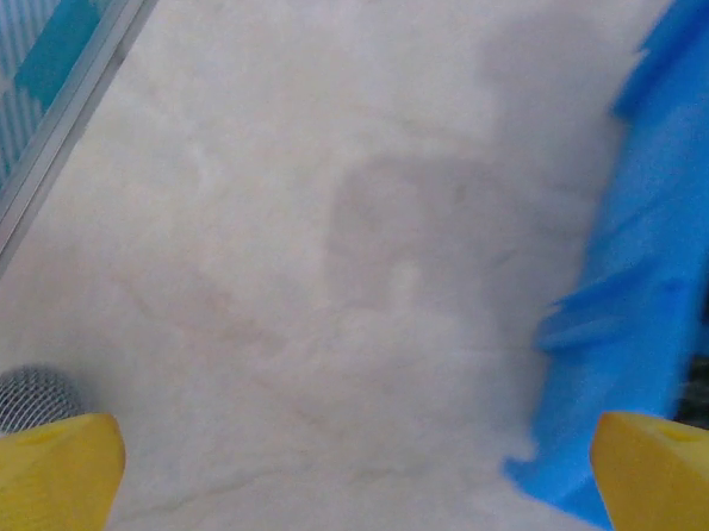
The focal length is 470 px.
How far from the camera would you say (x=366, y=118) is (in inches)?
10.45

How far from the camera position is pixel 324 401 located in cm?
23.0

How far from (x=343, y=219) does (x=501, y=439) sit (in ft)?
0.44

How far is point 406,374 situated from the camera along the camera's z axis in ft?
0.76

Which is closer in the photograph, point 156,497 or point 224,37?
point 156,497

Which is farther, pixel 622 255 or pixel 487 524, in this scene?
pixel 487 524

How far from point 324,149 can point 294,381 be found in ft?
0.42

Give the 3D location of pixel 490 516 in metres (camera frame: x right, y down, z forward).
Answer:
(0.062, 0.114, 0.212)

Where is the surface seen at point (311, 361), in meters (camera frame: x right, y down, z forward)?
(-0.022, 0.048, 0.235)

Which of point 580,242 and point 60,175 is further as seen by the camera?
point 60,175

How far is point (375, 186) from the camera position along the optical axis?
255 millimetres

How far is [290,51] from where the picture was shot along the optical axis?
28.0cm

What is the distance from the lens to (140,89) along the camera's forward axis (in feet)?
0.93

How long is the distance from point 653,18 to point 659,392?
9.76 inches

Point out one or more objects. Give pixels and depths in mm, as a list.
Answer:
- metal wall rail (61,143): 285 mm
- tray wall (669,214): 143 mm

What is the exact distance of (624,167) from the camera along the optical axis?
23.0 centimetres

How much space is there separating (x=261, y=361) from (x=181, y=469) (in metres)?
0.06

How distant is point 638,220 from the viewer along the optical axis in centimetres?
17.5
